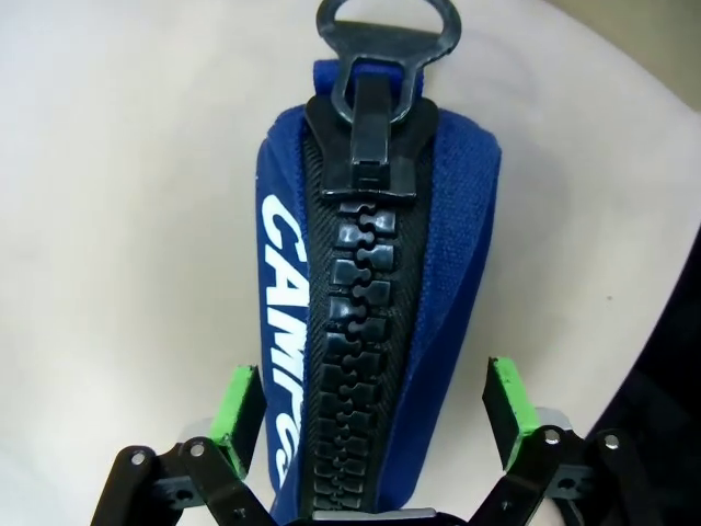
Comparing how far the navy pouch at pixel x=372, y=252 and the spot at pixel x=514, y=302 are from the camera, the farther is the spot at pixel x=514, y=302.
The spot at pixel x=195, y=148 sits 15.9 centimetres from the camera.
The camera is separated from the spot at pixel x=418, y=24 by 14.2 centimetres.
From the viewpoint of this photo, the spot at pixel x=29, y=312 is 18.6 centimetres away.
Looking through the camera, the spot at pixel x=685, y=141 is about 15.0 centimetres away.
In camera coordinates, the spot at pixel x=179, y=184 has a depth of 16.4 centimetres.
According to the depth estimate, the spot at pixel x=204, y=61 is 14.7 centimetres from the camera.
